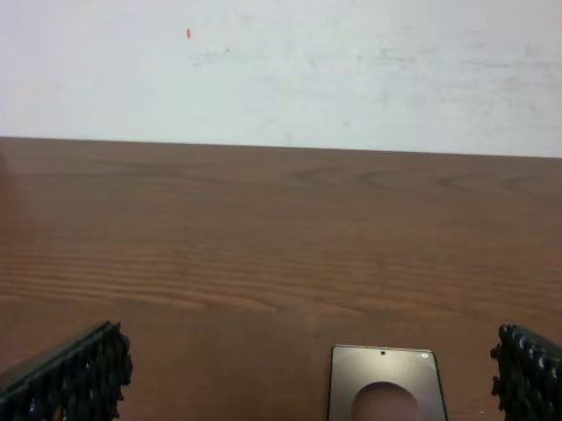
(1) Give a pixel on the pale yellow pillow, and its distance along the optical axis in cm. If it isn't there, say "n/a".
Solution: n/a
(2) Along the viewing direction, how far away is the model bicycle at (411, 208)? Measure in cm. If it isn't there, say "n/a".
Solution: n/a
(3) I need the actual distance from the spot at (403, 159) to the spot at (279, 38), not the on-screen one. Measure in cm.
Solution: 25.2 centimetres
